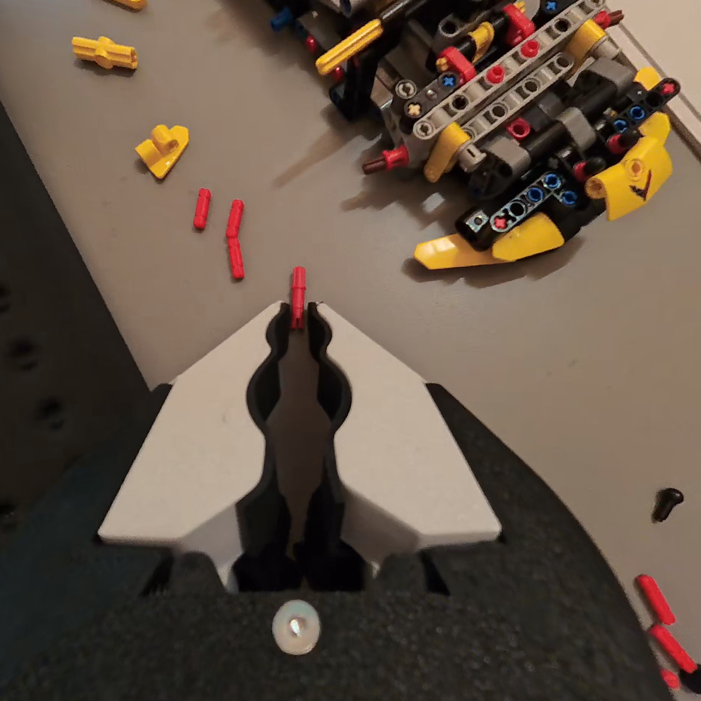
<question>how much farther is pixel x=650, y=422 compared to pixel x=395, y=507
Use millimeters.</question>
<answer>94</answer>
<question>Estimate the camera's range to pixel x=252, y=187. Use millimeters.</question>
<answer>157</answer>
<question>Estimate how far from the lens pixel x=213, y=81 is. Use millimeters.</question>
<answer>161</answer>
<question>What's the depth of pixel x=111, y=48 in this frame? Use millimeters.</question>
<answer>150</answer>
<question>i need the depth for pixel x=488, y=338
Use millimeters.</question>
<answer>161</answer>
